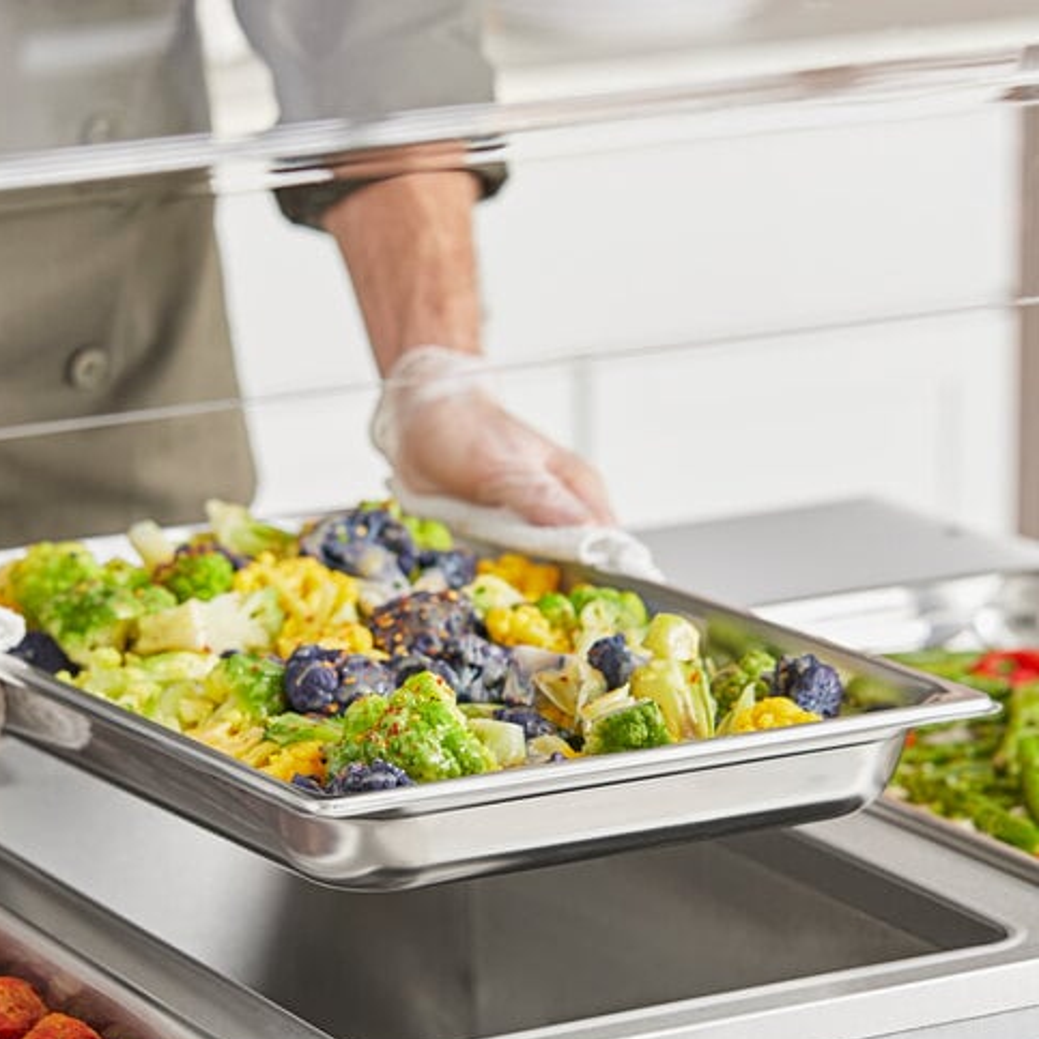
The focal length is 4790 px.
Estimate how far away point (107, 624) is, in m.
2.42
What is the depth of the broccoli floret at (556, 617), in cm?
242.0
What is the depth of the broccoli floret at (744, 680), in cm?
229.2
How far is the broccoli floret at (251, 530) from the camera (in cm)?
257.0
